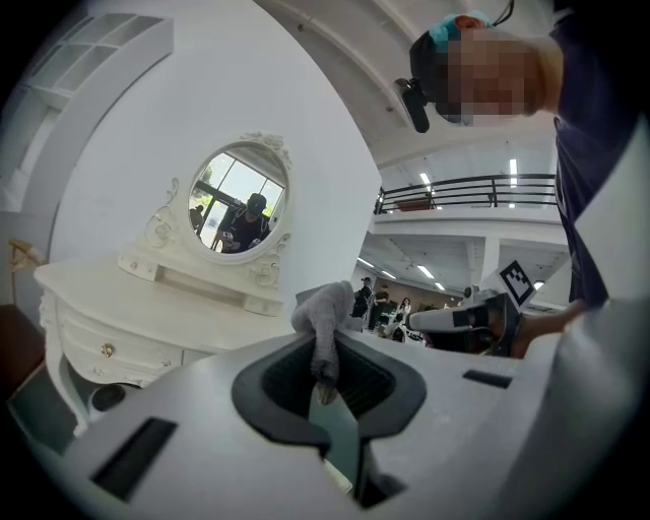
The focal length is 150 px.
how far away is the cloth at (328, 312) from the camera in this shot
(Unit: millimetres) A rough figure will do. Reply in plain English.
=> Depth: 100 mm.
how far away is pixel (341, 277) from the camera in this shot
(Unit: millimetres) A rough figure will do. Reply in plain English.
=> Depth: 1106 mm.
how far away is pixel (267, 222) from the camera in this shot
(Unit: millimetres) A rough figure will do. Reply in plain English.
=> Depth: 754 mm.
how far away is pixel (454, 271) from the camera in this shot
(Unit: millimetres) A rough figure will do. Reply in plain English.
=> Depth: 4031 mm.
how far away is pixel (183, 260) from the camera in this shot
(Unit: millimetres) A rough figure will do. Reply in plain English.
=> Depth: 523 mm.
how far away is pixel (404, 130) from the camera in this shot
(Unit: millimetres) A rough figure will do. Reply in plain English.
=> Depth: 3537 mm.
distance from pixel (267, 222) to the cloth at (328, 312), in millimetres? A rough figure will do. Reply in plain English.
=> Straight line: 750 mm.
